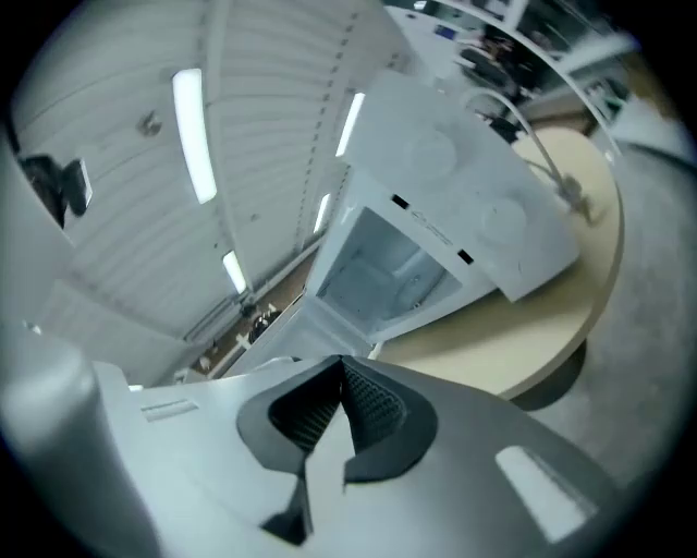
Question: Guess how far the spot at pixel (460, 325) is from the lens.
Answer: 0.23 m.

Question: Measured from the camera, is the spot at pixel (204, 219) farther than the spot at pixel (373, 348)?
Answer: Yes.

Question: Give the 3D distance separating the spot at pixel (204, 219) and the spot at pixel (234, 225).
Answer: 0.47 m.

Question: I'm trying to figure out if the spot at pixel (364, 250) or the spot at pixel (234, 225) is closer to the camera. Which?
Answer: The spot at pixel (364, 250).

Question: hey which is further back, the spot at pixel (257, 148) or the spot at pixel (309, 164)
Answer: The spot at pixel (309, 164).

